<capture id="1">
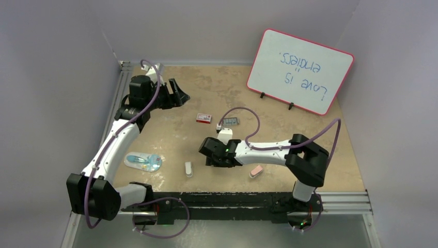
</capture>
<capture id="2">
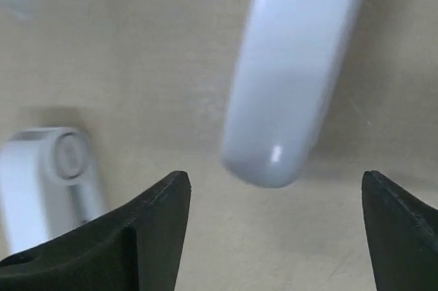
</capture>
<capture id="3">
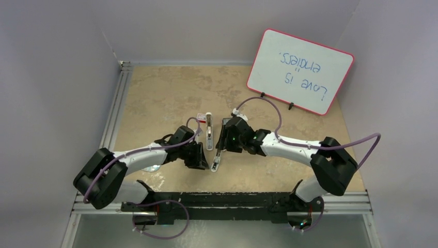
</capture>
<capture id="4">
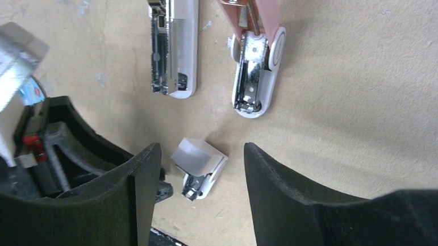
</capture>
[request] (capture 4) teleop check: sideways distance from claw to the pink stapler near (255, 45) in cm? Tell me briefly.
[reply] Close to 3.3 centimeters to the right.
